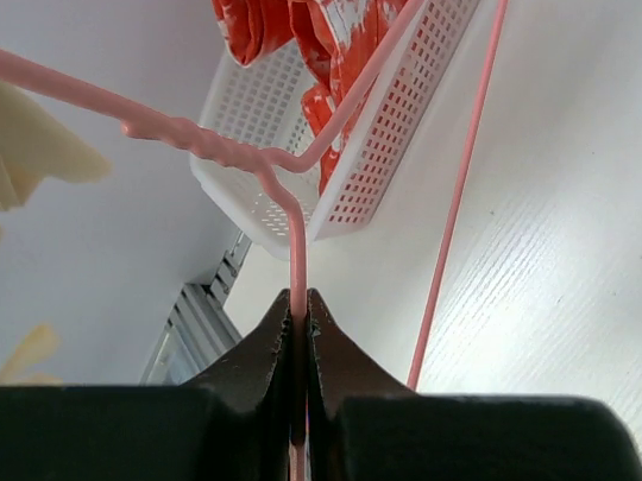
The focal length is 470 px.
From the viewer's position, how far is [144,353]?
2.521 feet

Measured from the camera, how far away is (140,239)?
2.127 feet

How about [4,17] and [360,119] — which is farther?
[4,17]

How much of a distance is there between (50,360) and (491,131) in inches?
26.21

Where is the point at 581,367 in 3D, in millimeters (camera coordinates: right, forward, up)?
(183, 329, -89)

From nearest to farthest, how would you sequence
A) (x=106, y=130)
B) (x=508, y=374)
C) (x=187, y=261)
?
(x=508, y=374)
(x=106, y=130)
(x=187, y=261)

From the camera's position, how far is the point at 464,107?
420 mm

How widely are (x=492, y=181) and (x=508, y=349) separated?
138 mm

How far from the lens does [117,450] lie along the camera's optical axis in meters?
0.031

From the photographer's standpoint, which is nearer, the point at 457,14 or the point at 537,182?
the point at 537,182

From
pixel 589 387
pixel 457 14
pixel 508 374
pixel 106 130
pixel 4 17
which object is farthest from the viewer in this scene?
pixel 106 130

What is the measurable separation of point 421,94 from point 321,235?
0.157 m

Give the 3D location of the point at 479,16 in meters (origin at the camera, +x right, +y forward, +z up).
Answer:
(0.143, 0.419, 0.203)

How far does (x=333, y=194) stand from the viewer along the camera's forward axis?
379mm

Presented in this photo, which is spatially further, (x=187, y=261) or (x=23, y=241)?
(x=187, y=261)

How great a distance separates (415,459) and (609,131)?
14.72 inches

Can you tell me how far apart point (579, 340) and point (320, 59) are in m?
0.287

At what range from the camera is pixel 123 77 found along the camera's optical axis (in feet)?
1.713

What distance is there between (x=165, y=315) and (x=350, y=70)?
563mm

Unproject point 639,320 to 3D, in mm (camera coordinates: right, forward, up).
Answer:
(209, 308, -52)

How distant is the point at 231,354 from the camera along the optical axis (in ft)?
0.309

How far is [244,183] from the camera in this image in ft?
1.732

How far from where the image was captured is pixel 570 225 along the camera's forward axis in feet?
1.133
